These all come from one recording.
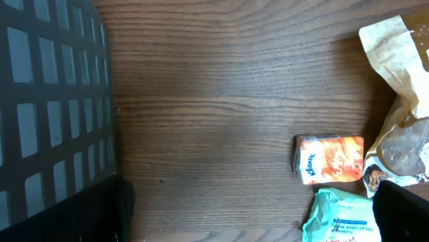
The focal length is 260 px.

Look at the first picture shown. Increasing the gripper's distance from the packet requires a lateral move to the left.
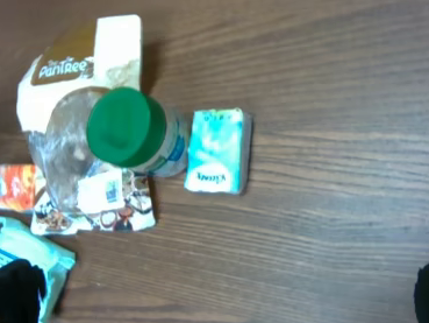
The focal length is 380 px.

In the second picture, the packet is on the left.
